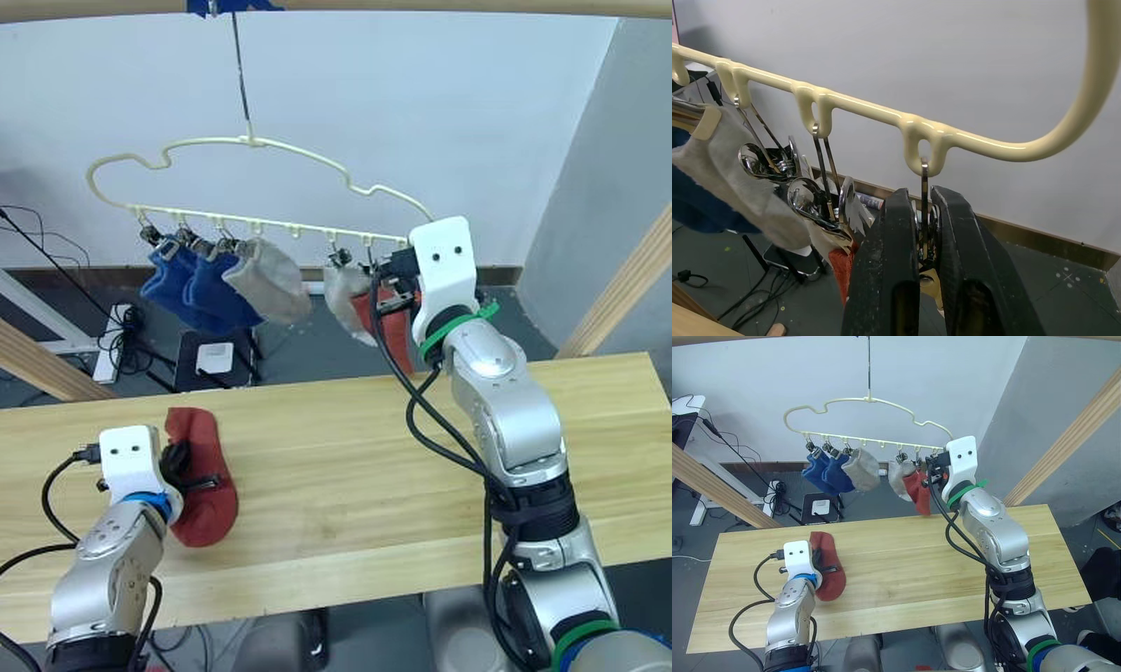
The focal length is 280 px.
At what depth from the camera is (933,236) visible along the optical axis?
0.083 metres

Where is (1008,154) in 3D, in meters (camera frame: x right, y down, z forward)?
(0.034, -0.003, 0.084)

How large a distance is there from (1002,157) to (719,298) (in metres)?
1.145

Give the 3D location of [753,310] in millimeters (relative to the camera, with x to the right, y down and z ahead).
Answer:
(-475, 477, 882)

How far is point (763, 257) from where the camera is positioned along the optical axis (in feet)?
3.186

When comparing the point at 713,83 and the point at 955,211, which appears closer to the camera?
the point at 955,211

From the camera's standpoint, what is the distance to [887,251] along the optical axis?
0.210ft

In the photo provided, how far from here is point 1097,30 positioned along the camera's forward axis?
0.211 feet

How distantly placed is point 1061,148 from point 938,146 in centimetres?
3.5

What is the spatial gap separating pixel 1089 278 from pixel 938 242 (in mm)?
1113

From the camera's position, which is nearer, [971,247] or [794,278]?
[971,247]

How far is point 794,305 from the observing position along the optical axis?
886 mm

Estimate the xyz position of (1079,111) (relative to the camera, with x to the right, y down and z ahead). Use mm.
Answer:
(51, -15, 76)

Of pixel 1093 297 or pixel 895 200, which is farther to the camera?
pixel 1093 297

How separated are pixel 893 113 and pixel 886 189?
1.056 metres

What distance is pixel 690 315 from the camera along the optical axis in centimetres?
27.0

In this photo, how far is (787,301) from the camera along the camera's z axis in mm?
900

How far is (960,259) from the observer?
0.063 m

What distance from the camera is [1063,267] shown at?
0.950 meters
